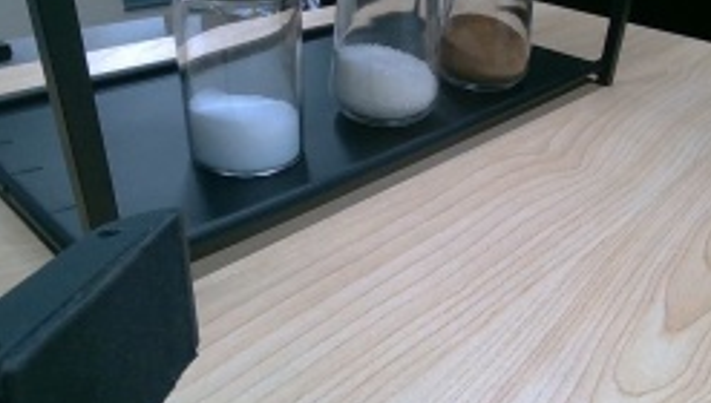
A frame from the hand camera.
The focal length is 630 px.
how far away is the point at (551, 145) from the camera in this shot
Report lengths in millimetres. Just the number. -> 424
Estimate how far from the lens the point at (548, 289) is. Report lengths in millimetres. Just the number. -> 285
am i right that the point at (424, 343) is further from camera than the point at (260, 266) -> No
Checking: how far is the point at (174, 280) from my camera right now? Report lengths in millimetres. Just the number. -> 91
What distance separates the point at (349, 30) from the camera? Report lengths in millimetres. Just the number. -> 416
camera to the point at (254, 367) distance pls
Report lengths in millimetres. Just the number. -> 244
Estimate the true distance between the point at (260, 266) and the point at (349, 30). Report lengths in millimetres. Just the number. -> 189
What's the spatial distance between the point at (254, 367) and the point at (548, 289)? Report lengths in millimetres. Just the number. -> 136
